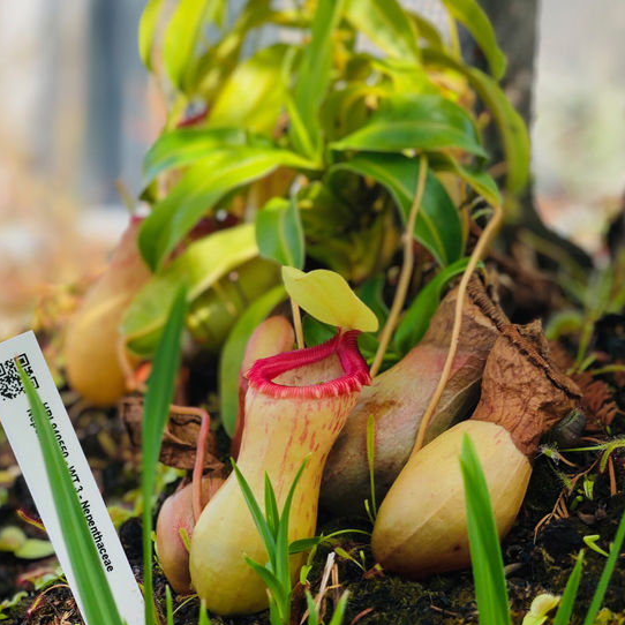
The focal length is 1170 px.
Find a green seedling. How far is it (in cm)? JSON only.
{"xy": [502, 622], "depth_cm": 37.9}
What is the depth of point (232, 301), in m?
0.673
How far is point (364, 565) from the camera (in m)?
0.481
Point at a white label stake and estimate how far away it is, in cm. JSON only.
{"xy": [75, 460], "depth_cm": 46.2}
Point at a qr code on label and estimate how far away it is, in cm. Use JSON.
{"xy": [12, 377], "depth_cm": 44.8}
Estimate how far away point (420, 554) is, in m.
0.458
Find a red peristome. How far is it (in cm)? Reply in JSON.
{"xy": [310, 356], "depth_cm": 48.5}
